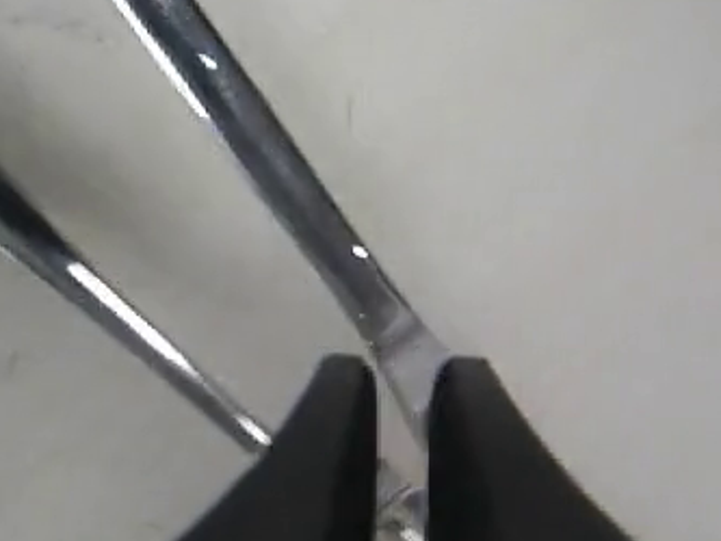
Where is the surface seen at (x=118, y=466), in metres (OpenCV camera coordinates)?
(-0.045, 0.036, 0.204)

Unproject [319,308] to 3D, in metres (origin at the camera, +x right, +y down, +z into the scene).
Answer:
(-0.008, 0.007, 0.208)

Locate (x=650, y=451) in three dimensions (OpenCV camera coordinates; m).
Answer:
(0.068, 0.042, 0.256)

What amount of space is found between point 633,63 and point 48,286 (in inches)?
4.74

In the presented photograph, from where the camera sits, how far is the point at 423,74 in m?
0.196

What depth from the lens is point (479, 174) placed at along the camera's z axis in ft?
0.686

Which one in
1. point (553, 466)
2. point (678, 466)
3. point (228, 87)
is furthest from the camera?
point (678, 466)

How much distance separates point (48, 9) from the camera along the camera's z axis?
168mm

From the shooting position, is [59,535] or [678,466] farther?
[678,466]

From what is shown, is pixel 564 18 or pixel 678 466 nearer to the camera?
pixel 564 18

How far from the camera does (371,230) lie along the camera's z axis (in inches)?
8.08

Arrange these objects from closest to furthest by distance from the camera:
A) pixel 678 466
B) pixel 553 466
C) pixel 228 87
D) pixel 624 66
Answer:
pixel 553 466, pixel 228 87, pixel 624 66, pixel 678 466

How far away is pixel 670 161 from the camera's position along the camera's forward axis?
0.225 metres

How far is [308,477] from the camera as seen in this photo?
90 millimetres

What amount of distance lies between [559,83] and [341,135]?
0.046 m

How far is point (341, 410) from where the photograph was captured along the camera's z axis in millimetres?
103

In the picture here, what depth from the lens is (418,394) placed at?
0.224 m

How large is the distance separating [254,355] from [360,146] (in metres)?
0.045

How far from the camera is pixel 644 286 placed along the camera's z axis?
236 millimetres

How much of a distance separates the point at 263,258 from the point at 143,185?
0.089 feet

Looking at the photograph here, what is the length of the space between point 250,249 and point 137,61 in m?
0.041
